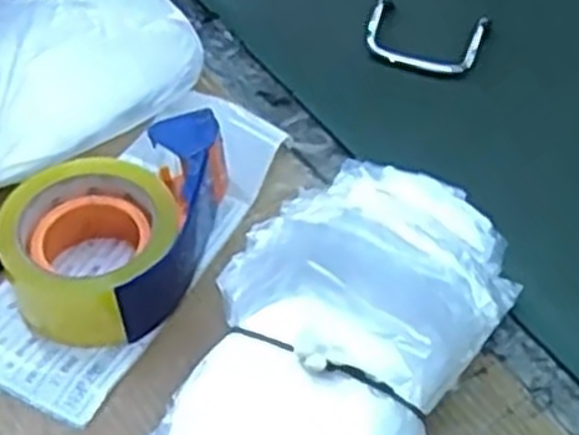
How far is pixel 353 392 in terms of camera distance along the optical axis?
472mm

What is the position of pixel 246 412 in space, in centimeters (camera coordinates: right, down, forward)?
(-2.1, 9.8, 47.4)

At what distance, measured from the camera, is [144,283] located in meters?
0.53

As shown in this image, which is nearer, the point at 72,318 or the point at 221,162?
the point at 72,318

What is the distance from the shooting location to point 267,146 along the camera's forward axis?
0.64 m

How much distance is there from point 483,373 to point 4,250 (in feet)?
0.97

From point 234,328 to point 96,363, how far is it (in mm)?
99

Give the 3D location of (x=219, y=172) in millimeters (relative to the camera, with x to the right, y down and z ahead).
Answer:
(-47, -30, 630)

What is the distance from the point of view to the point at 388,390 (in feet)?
1.56

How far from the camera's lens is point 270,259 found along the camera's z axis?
1.660ft

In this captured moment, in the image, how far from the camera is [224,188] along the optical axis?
63.8 cm

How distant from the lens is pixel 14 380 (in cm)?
54.7

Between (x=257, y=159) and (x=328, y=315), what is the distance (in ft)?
0.57

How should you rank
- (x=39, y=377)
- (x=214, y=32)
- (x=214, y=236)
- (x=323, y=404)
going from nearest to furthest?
(x=323, y=404), (x=39, y=377), (x=214, y=236), (x=214, y=32)

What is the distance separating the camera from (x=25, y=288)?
22.47 inches

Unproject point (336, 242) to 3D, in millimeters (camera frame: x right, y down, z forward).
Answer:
(25, 14, 500)

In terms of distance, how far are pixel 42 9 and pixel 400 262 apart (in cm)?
26.9

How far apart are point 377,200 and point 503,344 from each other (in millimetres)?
117

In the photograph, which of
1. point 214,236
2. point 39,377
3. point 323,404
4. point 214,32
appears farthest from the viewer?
point 214,32

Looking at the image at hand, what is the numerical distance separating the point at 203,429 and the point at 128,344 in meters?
0.11

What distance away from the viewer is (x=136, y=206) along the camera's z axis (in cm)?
59.1

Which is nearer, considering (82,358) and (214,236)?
(82,358)

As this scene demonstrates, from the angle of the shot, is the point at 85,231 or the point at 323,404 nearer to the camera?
the point at 323,404
